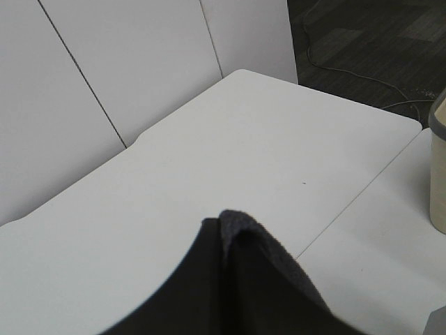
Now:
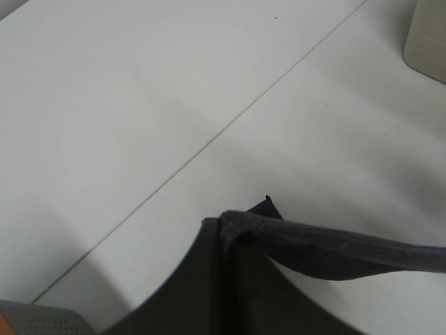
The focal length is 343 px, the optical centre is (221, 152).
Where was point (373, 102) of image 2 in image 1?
[408, 266]
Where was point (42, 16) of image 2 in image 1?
[104, 183]
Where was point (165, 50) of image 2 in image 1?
[206, 212]
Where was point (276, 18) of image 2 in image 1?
[304, 183]
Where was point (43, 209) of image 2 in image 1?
out of view
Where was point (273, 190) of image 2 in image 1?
out of view
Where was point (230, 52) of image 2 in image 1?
[264, 214]
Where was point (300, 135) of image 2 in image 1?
[339, 301]
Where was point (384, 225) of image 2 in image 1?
out of view
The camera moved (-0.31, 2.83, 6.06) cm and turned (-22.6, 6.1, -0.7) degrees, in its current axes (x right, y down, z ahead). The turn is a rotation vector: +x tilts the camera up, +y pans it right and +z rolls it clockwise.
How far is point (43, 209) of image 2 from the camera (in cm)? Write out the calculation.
In image 1: out of view, so can't triangulate
Depth ≈ 52.0 cm
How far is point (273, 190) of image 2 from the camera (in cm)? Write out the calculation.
In image 1: out of view, so can't triangulate
Depth ≈ 46.7 cm
